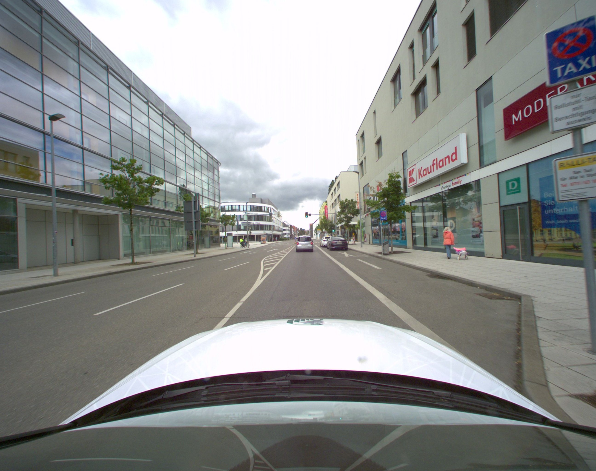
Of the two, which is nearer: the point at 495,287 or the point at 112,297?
the point at 495,287

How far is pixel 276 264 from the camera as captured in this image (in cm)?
1185

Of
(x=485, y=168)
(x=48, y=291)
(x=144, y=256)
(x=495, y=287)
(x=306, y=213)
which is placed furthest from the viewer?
(x=306, y=213)

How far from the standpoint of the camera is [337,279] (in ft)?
24.1

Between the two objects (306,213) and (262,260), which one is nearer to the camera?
(262,260)

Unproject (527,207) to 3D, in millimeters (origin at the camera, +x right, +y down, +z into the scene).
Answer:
(8477, -975, 8377)

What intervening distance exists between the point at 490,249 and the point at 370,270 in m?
5.80

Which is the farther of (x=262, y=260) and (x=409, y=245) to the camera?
(x=409, y=245)

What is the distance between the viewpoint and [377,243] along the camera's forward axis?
26145 mm

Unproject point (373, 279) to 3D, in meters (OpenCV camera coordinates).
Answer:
(2.37, 1.48, 7.44)

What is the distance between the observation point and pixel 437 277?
7.60 m

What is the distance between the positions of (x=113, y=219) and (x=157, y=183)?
656cm

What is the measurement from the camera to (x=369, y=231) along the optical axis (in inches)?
1150

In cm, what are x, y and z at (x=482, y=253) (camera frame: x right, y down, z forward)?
(858, 93, 1064)

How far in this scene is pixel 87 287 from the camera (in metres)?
8.20

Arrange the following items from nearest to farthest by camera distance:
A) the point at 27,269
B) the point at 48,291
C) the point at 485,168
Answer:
1. the point at 48,291
2. the point at 485,168
3. the point at 27,269

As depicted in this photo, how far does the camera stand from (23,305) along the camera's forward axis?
19.6 ft

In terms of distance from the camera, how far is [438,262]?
9895 millimetres

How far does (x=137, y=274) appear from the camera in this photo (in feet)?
36.1

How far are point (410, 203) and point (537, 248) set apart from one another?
32.5 ft

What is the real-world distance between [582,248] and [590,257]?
305 millimetres

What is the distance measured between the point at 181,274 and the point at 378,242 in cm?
2148

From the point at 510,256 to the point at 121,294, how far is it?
1408 cm
